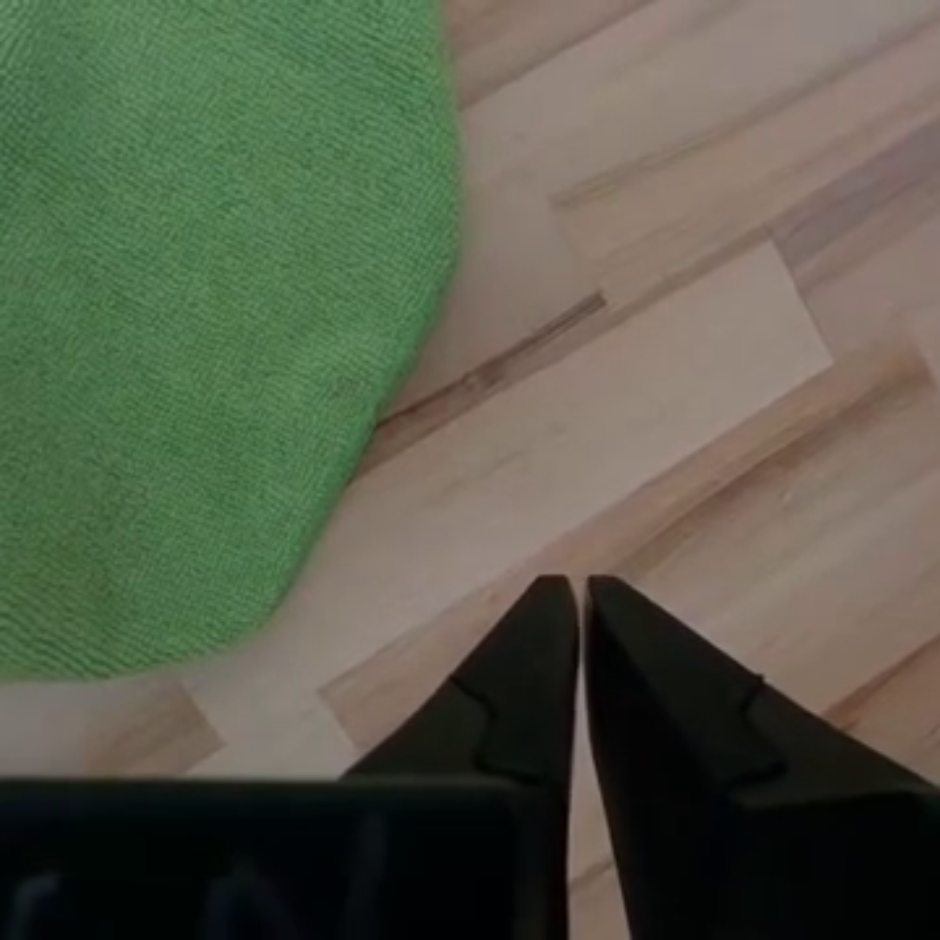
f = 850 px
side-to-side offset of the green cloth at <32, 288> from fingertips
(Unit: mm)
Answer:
122 left
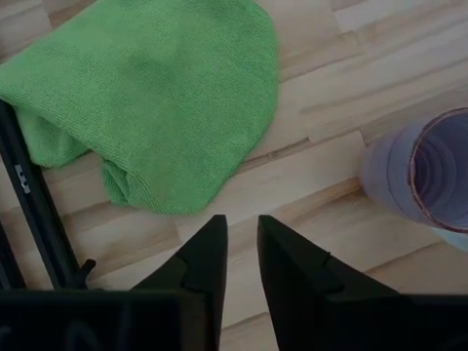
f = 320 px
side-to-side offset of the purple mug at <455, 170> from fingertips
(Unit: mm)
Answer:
192 right
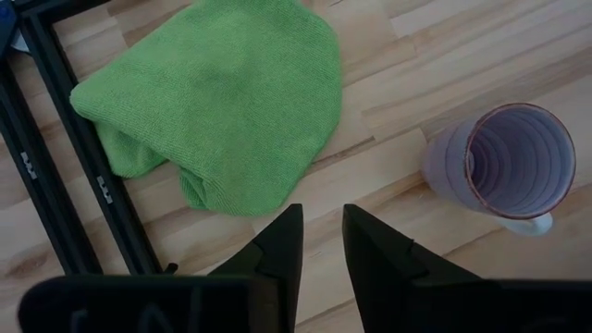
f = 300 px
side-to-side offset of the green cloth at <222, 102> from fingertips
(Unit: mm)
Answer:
83 left
